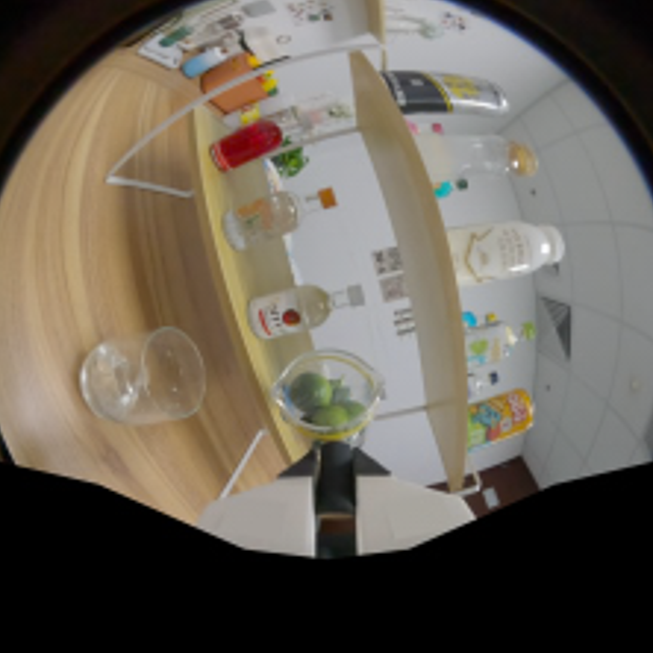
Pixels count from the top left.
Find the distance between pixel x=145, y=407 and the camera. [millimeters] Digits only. 124
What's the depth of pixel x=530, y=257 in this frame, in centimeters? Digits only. 16
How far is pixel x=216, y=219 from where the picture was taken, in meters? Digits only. 0.19
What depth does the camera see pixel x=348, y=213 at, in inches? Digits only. 73
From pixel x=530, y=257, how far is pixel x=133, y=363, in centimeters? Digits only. 31
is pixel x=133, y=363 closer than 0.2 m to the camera yes
